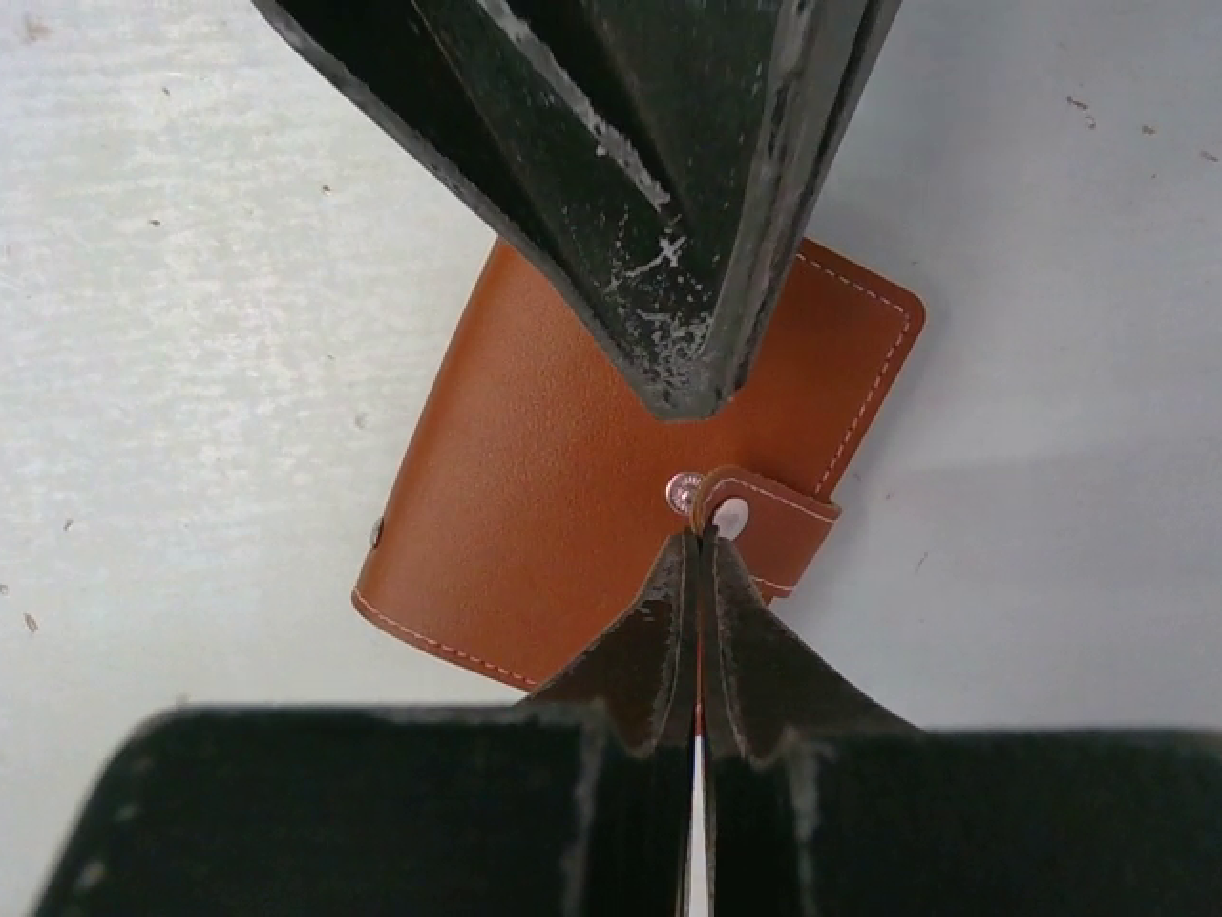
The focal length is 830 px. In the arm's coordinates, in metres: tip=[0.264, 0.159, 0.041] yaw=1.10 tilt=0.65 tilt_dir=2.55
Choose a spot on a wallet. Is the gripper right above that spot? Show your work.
Wallet: pixel (550, 482)
Going straight down, the gripper lands at: (685, 500)
Error right in the image ≈ -0.027 m
Error up in the image ≈ 0.011 m
Image right, in the arm's axes = (cos(yaw), sin(yaw)) = (cos(1.10), sin(1.10)) = (0.454, 0.891)
Image up, in the arm's axes = (-sin(yaw), cos(yaw)) = (-0.891, 0.454)
Move = error right × image right + error up × image up = -0.027 × (0.454, 0.891) + 0.011 × (-0.891, 0.454) = (-0.022, -0.019) m
Target = tip + move = (0.264, 0.159) + (-0.022, -0.019) = (0.242, 0.140) m
Distance to move = √((-0.022)² + (-0.019)²) = 0.029 m
Lined up (within 0.02 m)? 0.029 ≥ 0.02, so no
